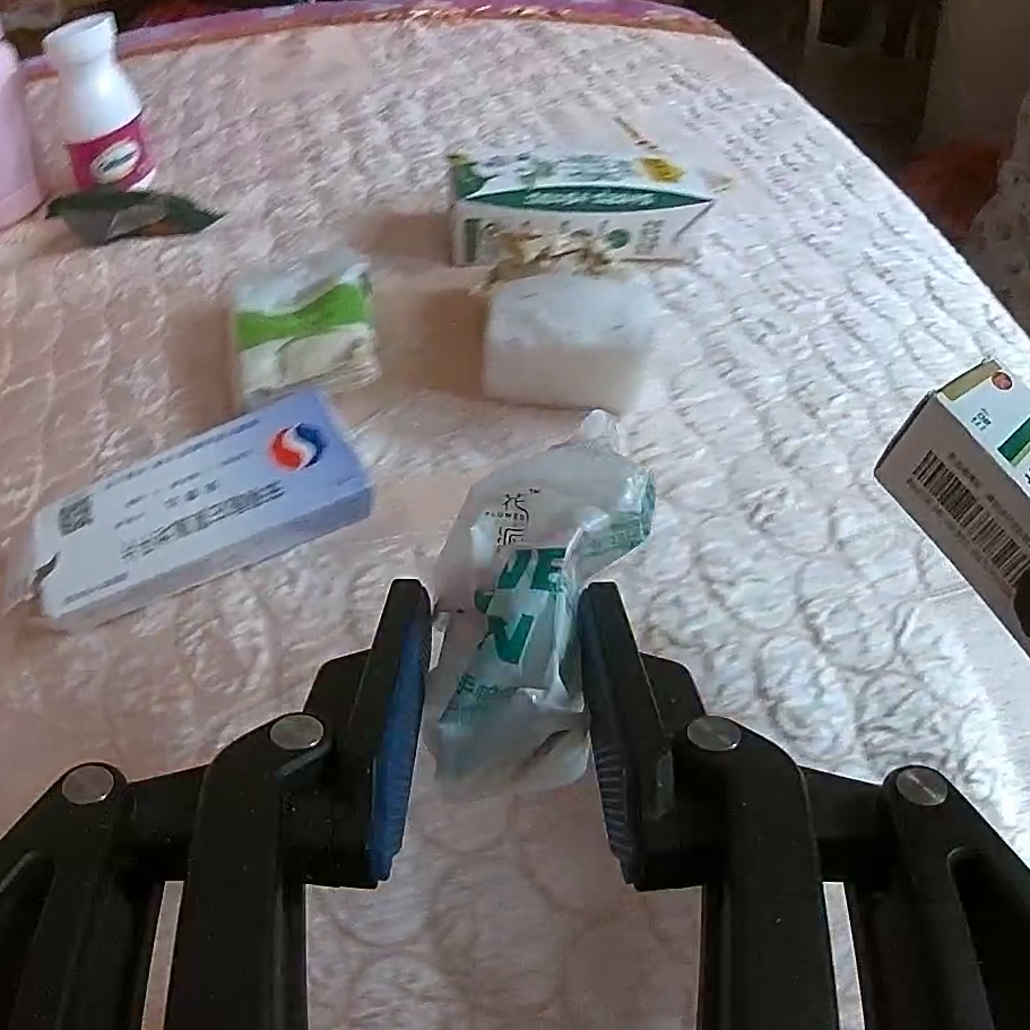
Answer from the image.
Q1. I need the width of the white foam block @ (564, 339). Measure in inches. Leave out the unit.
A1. 2.2

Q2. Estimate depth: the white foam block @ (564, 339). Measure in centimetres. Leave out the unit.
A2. 22.8

